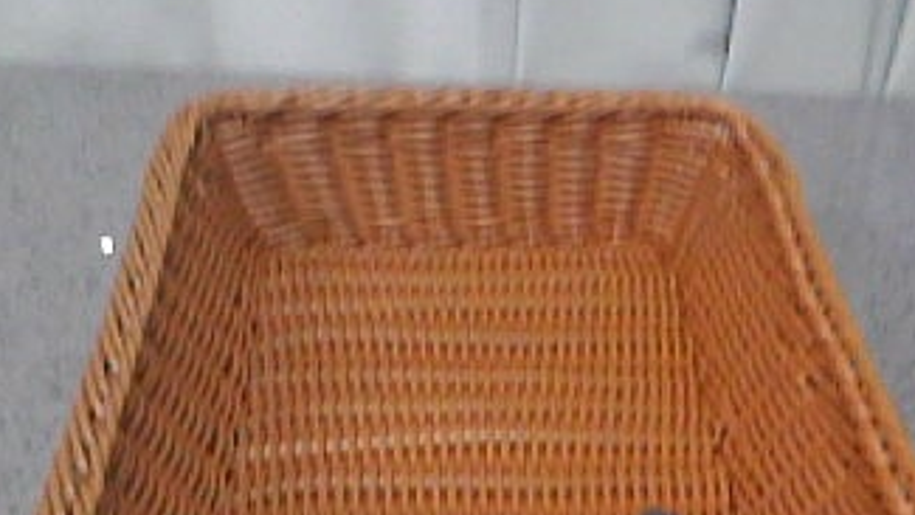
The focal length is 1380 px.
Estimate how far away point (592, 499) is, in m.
0.467
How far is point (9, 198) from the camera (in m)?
0.614
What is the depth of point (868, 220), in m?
0.664
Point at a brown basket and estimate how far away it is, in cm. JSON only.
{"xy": [426, 336], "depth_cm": 53.9}
